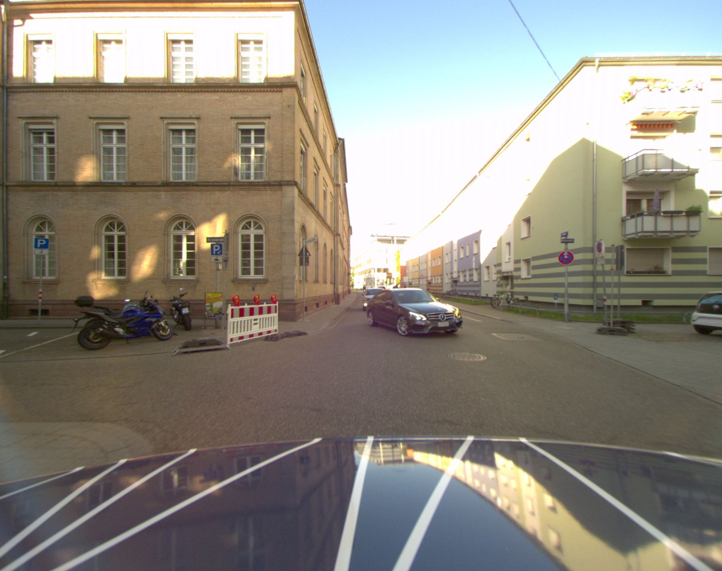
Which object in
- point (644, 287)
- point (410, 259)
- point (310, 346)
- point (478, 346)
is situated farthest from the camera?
point (410, 259)

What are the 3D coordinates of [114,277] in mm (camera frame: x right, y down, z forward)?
(-10756, -358, 13371)

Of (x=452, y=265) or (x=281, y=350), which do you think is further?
(x=452, y=265)

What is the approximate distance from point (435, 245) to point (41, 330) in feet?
148

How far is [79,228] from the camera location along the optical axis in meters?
13.2

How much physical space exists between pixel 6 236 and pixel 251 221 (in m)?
10.4

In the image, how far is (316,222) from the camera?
57.8 feet

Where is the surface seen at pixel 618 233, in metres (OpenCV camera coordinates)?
(12.38, -2.50, 13.77)

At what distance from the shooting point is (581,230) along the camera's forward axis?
554 inches

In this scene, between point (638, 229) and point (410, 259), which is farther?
point (410, 259)

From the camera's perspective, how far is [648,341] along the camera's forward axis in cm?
866

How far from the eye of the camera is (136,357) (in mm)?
7334

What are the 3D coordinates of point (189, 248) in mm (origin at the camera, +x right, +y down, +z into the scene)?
(-9120, -1967, 16187)

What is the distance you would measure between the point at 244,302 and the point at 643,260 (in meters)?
18.9

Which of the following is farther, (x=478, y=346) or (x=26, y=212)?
(x=26, y=212)

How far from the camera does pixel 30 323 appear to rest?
1296cm

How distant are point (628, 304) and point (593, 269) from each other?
239cm

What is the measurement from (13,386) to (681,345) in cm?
1528

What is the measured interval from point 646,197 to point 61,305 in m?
27.3

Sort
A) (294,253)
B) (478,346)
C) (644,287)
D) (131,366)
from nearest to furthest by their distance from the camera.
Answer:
(131,366)
(478,346)
(294,253)
(644,287)

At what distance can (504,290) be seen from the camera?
23.0 meters

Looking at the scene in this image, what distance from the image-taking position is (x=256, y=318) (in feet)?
27.7

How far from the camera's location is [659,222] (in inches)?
497
